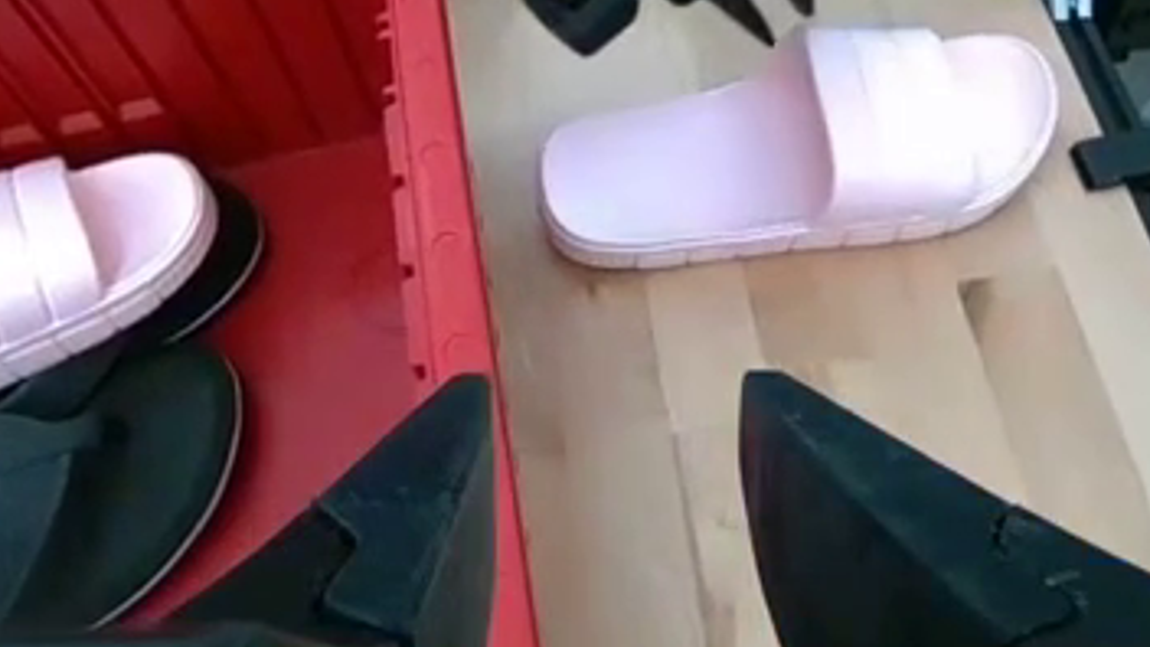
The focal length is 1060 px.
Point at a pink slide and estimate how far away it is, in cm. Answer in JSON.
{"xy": [864, 148], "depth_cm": 46.8}
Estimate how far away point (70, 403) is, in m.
0.477
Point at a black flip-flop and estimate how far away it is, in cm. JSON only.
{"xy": [220, 279], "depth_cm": 51.2}
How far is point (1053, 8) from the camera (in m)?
0.551
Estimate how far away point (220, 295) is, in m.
0.512
